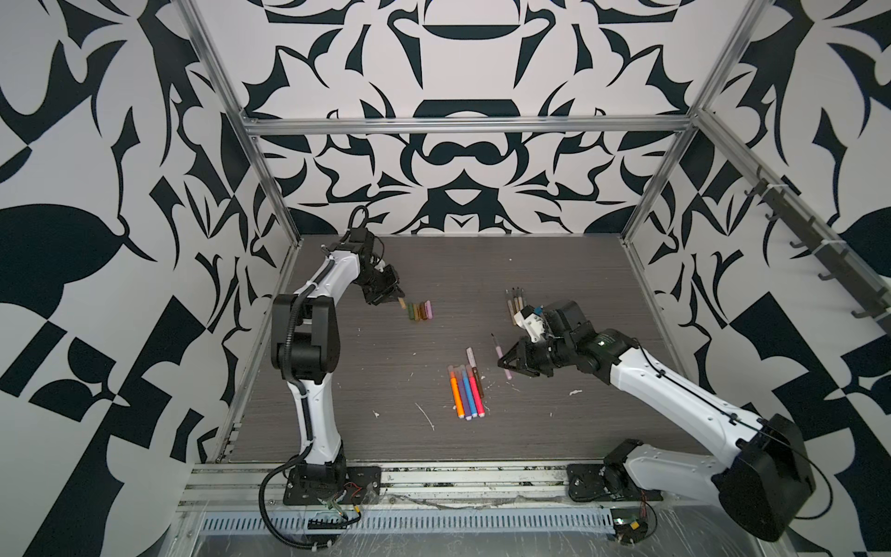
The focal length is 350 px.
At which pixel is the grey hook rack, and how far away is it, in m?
(844, 269), 0.558 m
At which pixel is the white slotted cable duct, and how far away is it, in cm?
(554, 521), 71.3 cm
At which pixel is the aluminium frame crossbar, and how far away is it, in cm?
(402, 125), 97.2 cm
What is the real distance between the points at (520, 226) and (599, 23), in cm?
61.7
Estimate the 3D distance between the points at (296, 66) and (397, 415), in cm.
87.7
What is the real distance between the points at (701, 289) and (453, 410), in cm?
71.8
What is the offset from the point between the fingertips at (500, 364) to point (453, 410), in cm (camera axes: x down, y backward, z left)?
13.2, -7.2, 10.2
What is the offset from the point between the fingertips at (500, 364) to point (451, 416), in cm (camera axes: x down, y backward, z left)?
14.2, -6.4, 10.8
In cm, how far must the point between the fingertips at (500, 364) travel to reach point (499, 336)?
20.0
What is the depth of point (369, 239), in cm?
85.4
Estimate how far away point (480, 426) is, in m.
0.835
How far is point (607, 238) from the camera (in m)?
1.248
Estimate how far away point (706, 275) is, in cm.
89.8
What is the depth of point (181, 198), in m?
0.748
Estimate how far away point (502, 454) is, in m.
0.796
